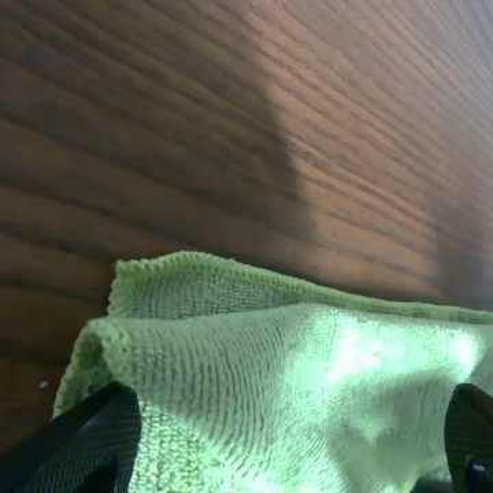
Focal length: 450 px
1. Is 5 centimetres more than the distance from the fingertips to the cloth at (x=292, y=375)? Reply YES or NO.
YES
